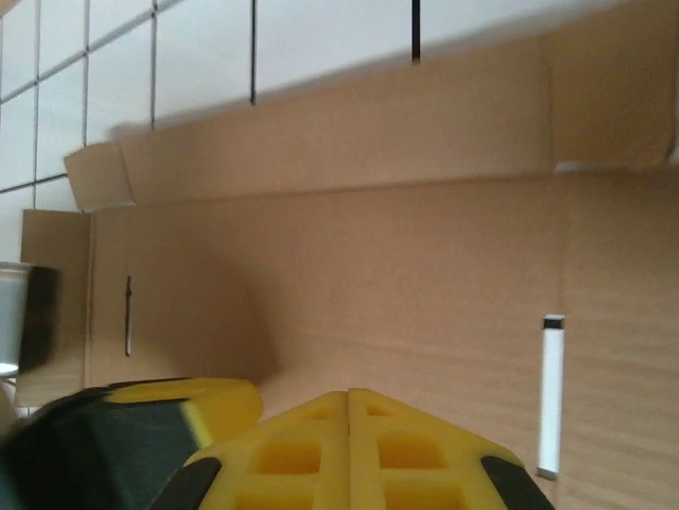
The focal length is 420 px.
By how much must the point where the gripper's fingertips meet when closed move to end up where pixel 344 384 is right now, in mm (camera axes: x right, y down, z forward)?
(0, 24, 104)

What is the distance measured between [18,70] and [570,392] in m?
0.56

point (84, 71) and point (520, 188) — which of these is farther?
point (84, 71)

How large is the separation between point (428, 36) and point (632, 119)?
8.7cm

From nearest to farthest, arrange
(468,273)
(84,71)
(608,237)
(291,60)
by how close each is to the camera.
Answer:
1. (608,237)
2. (468,273)
3. (291,60)
4. (84,71)

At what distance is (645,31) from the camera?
0.14 m

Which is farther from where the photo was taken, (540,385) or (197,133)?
(197,133)

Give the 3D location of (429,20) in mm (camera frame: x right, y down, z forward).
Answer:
(38, -102, 178)

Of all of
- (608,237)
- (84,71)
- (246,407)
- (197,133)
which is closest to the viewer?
(608,237)

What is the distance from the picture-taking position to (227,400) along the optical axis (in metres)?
0.18

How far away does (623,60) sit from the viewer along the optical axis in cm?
13.8

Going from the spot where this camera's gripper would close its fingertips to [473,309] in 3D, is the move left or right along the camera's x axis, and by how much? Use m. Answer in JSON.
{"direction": "right", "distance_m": 0.051}

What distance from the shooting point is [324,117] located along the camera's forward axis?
20.8 centimetres

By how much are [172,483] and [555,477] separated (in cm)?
14.1

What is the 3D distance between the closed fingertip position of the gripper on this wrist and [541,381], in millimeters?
91

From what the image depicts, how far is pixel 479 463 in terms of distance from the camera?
0.06 metres

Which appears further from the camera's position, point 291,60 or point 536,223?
point 291,60

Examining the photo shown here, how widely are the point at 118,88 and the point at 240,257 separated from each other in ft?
0.63

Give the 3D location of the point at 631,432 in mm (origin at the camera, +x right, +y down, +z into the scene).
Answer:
(95, 56, 135)

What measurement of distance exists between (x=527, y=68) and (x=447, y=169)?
46 millimetres

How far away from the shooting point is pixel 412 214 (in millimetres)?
180

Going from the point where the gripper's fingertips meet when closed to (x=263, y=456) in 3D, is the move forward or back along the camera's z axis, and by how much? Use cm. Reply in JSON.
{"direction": "back", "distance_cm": 2.4}

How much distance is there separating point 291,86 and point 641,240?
0.17 metres

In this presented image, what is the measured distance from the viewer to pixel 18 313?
153 mm

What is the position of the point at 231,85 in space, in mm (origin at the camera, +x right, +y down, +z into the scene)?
(-64, -103, 247)

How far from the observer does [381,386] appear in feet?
0.61

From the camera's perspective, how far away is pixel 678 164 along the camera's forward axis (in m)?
0.13
